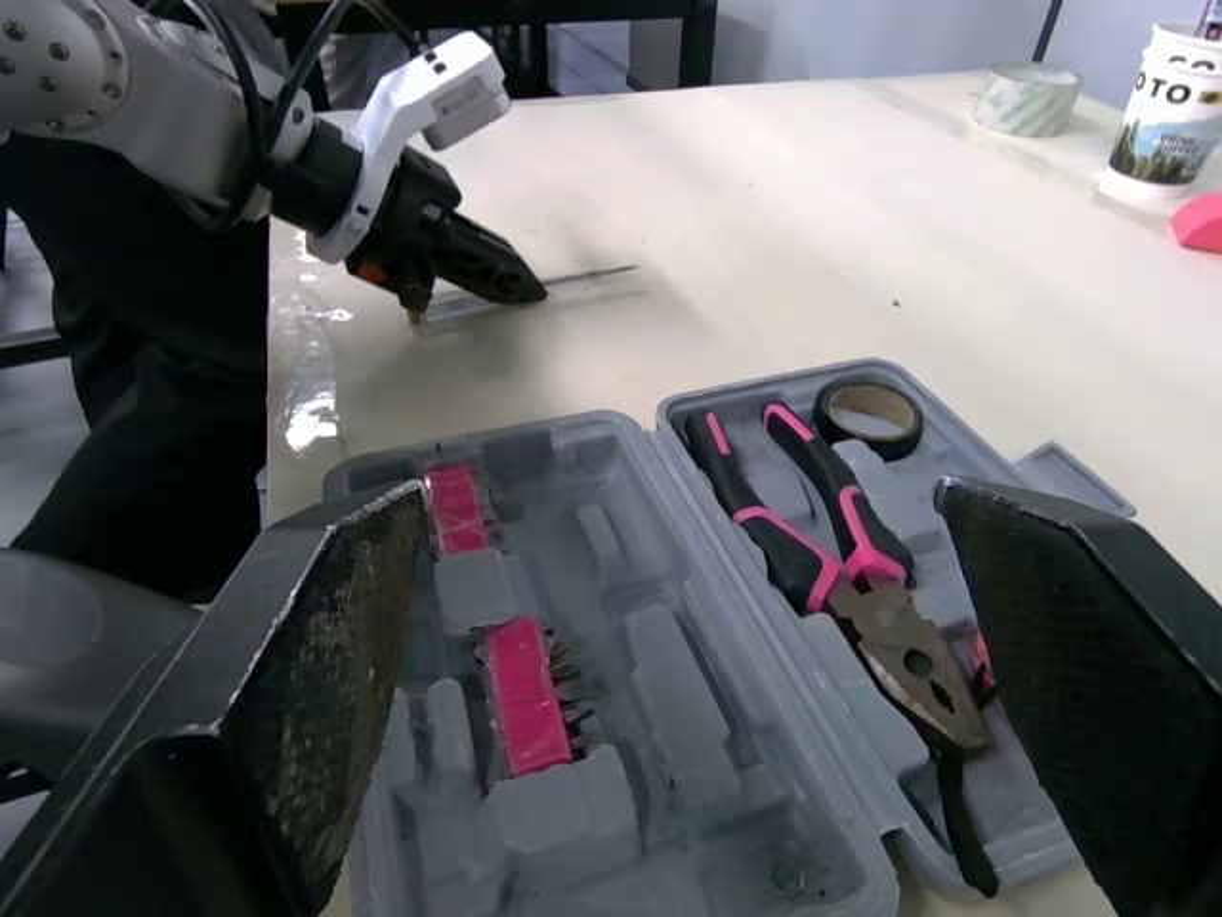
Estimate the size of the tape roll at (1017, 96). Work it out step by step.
Actual size ≈ 7.2 cm
Endpoints: (985, 86), (1070, 113)
Apparent size = sqrt((1070 - 985)^2 + (113 - 86)^2) = 89 px
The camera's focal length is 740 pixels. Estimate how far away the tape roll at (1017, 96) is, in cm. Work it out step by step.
Distance = focal length * actual size / apparent size = 740 * 7.2 / 89 = 59.9 cm
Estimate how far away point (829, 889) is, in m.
0.171
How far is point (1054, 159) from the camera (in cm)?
58.2
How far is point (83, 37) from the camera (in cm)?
25.3
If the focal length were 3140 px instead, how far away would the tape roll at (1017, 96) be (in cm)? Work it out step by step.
Distance = focal length * actual size / apparent size = 3140 * 7.2 / 89 = 254.0 cm
